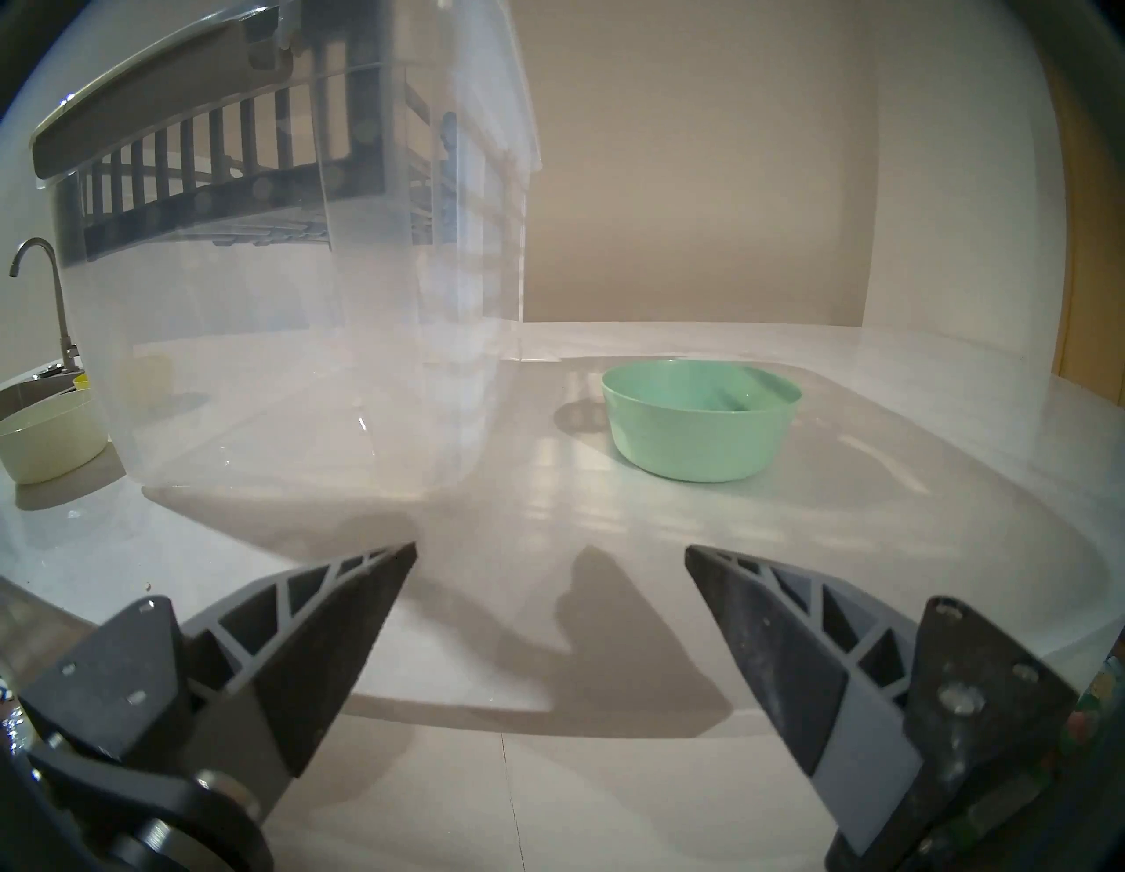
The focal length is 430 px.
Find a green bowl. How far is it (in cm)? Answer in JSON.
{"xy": [685, 419], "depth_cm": 20.8}
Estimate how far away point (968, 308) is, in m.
0.78
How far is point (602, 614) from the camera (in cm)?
14.7
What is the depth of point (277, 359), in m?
0.19
